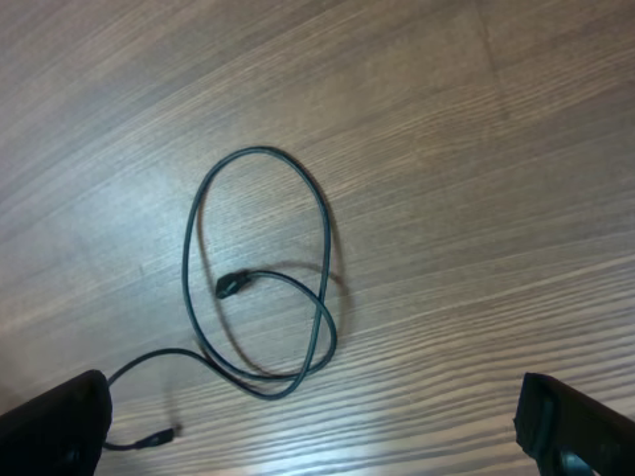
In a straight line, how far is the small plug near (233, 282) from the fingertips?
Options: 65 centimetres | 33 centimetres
33 centimetres

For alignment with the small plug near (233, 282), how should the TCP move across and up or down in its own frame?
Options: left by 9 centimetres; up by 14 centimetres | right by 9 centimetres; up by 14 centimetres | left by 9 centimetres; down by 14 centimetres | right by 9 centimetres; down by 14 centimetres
left by 9 centimetres; down by 14 centimetres

